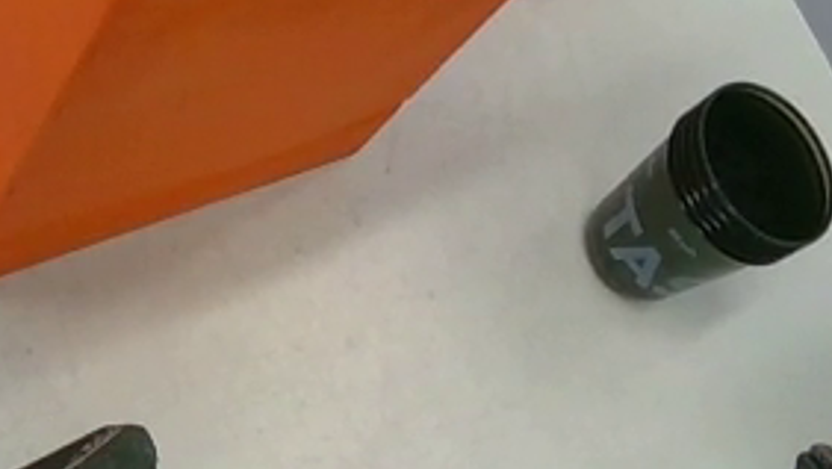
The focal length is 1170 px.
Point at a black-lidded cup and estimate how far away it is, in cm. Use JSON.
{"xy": [762, 190], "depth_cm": 60.6}
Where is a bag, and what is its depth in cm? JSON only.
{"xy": [69, 66], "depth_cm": 29.6}
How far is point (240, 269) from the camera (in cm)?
52.9
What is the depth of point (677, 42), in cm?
74.7
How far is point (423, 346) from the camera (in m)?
0.567
